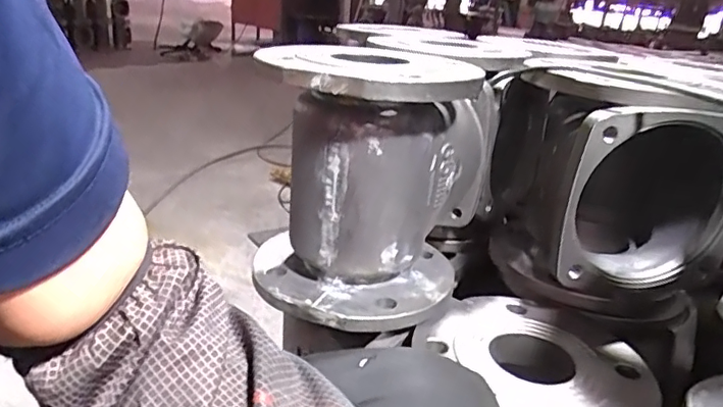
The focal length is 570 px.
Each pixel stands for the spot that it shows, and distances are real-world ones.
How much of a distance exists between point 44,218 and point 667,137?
16.31 inches

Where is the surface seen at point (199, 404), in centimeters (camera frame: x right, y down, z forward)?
(-6.8, 8.5, 24.1)

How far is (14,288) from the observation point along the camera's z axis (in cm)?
20.3

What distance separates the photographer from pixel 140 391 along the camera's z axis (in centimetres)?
24.0

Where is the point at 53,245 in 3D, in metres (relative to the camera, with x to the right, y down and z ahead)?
(-0.111, 0.015, 0.206)

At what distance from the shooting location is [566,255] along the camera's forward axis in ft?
1.495

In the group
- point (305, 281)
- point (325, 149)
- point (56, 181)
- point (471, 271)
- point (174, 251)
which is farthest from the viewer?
point (471, 271)

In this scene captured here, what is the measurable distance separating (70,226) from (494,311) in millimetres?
368

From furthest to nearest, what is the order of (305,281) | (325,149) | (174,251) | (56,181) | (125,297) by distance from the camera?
1. (305,281)
2. (325,149)
3. (174,251)
4. (125,297)
5. (56,181)

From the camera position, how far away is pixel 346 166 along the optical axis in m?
0.426

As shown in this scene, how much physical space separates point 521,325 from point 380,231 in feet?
0.476

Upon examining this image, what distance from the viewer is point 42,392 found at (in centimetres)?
24.3

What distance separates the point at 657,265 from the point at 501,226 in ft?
0.591

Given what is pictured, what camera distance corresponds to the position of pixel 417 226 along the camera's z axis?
46.8 centimetres

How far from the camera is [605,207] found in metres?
0.564

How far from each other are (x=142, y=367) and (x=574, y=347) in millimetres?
334

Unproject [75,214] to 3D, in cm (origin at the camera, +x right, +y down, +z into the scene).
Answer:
(-10.7, 0.4, 21.4)

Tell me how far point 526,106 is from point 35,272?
489 millimetres

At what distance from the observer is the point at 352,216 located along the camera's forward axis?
44.2 cm

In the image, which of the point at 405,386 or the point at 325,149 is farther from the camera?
the point at 325,149

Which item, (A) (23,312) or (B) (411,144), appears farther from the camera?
(B) (411,144)

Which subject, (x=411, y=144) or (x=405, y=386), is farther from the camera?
(x=411, y=144)

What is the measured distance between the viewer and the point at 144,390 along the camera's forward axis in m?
0.240
